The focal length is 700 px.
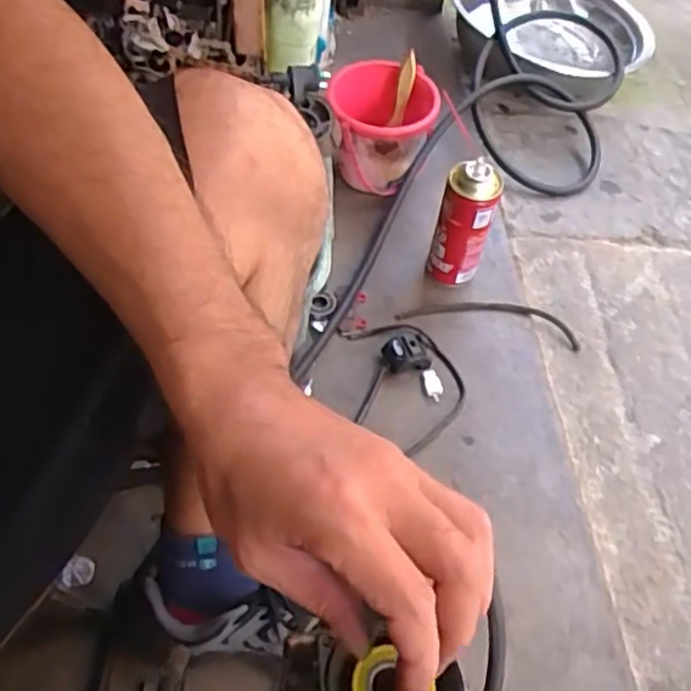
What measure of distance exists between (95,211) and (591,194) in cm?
93.6

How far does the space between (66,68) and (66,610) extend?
19.46 inches

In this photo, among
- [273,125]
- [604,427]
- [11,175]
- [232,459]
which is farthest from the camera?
[604,427]

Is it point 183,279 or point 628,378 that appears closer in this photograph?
point 183,279

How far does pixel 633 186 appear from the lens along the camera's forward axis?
112.8 cm

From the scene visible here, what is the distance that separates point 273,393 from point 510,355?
2.095 feet

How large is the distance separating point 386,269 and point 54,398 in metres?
0.641

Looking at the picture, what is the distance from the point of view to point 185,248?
1.054 ft

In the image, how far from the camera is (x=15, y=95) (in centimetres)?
31.9

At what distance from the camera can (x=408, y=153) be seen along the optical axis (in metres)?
0.979

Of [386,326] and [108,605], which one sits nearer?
[108,605]

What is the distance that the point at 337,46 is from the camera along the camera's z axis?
129.3 cm

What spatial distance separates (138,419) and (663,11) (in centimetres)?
165.8

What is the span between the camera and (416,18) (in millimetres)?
1317

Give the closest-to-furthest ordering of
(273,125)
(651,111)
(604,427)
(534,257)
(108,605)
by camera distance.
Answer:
(273,125), (108,605), (604,427), (534,257), (651,111)

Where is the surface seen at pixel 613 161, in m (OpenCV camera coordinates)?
(0.439, -0.302, 1.148)

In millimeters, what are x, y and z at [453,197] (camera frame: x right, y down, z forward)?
(127, -174, 826)

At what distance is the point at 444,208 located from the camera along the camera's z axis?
84.7cm

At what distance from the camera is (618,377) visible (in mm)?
904

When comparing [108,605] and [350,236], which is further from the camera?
[350,236]

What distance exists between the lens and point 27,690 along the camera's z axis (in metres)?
0.651

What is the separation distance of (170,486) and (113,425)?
0.548ft

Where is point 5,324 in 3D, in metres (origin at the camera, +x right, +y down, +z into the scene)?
(-0.185, -0.012, 0.382)
